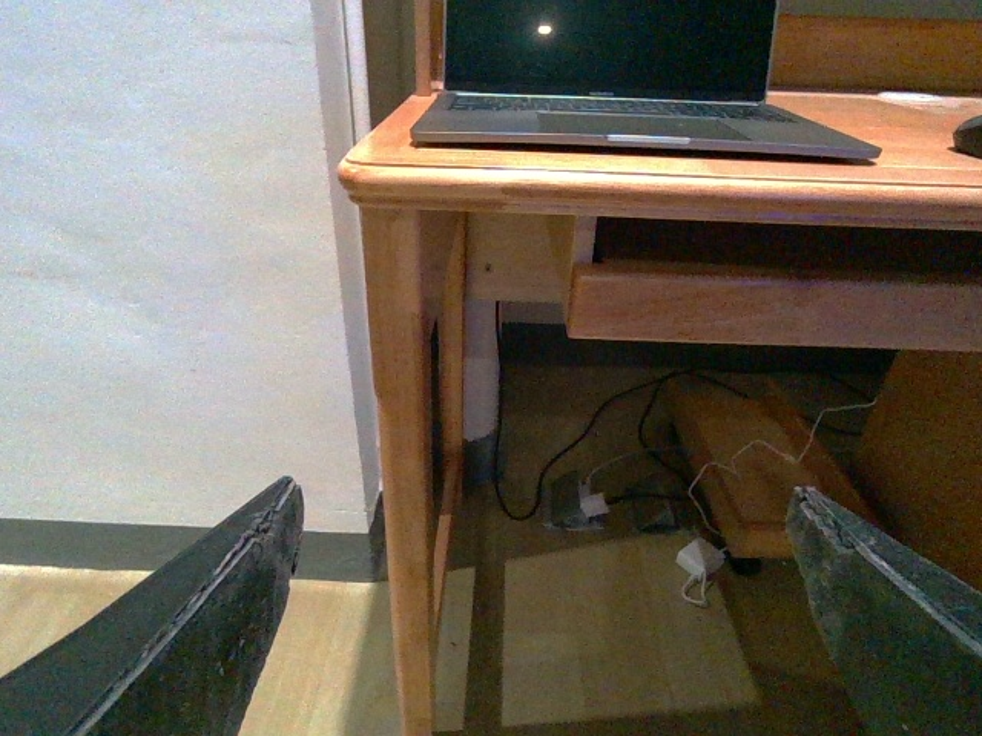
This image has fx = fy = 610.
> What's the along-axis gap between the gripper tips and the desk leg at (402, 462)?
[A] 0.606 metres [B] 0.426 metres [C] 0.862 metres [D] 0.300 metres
D
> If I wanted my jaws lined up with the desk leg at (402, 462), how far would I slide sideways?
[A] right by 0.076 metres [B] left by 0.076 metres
B
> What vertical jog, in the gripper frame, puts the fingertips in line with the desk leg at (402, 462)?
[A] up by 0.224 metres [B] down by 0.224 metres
B
